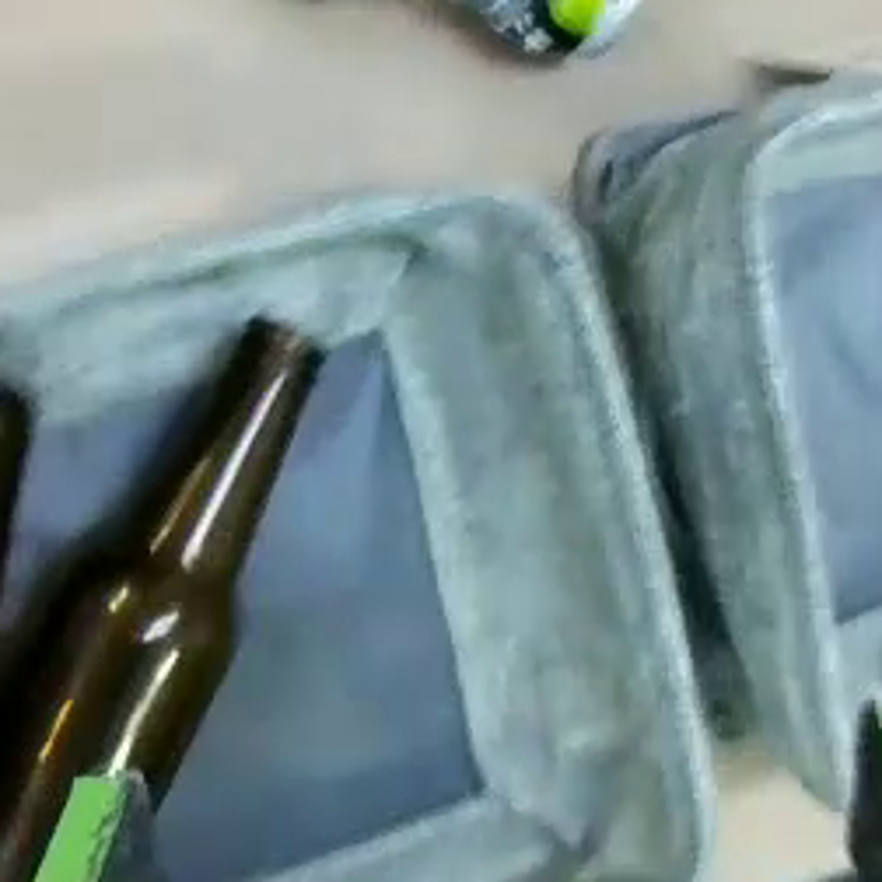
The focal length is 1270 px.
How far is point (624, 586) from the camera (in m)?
0.35
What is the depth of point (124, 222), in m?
0.39
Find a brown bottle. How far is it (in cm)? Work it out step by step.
Position in the image: (117, 684)
Edge pixels: (57, 599), (220, 680)
Apparent size = √((220 - 57)² + (680 - 599)²) = 182 px
Physical size ≈ 5.0 cm
Distance from the camera = focal length × physical size / apparent size = 1270 × 5.0 / 182 = 34.9 cm
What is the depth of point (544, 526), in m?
0.38
